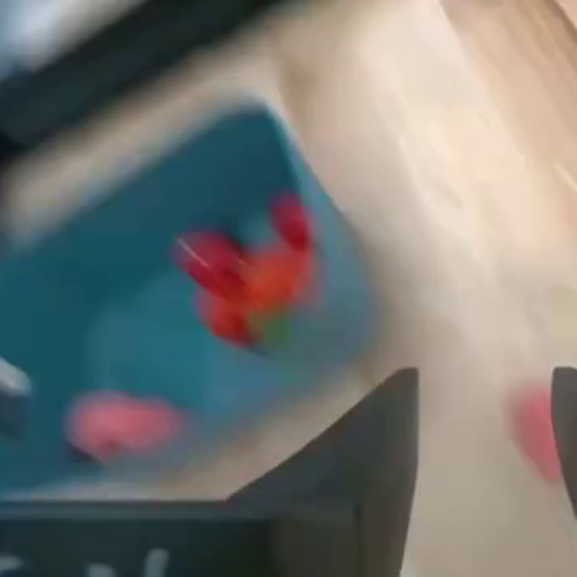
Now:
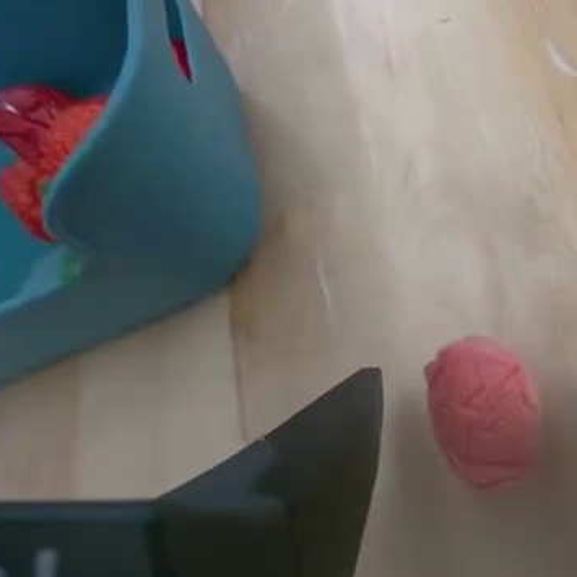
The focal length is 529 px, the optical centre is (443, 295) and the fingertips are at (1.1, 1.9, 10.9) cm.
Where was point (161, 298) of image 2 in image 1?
[329, 372]
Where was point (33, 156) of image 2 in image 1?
[232, 298]
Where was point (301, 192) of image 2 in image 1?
[401, 290]
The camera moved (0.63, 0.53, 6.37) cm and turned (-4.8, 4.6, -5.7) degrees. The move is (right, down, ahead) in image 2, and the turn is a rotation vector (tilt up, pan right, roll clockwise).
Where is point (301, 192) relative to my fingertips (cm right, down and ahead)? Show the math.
Match in image 1: (401, 290)
Lens distortion: small
Corrected for the turn = (401, 290) rotated by (4.8, -4.6, 5.7) degrees = (361, 239)
Parallax in x = 361 - 301 = 60 px
Pixels from centre = 361 - 443 = -82 px
Depth = (focal length × move right - pixels from centre × move ahead) / parallax = (529 × 0.63 - (-82) × 6.37) / 60 = (333.27 - (-522.34)) / 60 = 855.61 / 60 = 14.3 cm
Right of the camera = (x - centre x) × depth / focal length = (301 - 443) × 14.3 / 529 = -3.8 cm
Down from the camera = (y - centre y) × depth / focal length = (192 - 295) × 14.3 / 529 = -2.8 cm
From the fingertips = (right, down, depth) - fingertips = (-3.8, -2.8, 14.3) - (1.1, 1.9, 10.9) = (-4.9, -4.7, 3.4) cm
Is that point where the fingertips would close? no
